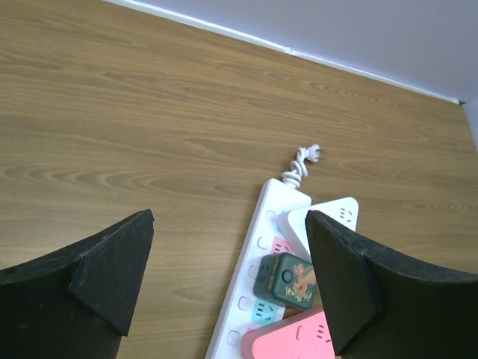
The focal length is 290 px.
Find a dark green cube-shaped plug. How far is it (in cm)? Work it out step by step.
Pixel: (286, 277)
Endpoints: (280, 305), (294, 255)
Apparent size = sqrt((294 - 280)^2 + (305 - 255)^2) = 52 px
Actual size ≈ 5.9 cm
Distance from the camera = focal length * actual size / apparent size = 290 * 5.9 / 52 = 32.9 cm
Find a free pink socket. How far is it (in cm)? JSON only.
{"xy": [301, 336], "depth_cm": 35.3}
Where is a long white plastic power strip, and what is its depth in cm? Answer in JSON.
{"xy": [244, 312], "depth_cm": 36.7}
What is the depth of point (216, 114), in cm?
48.4
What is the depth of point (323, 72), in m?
0.616
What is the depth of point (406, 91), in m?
0.706
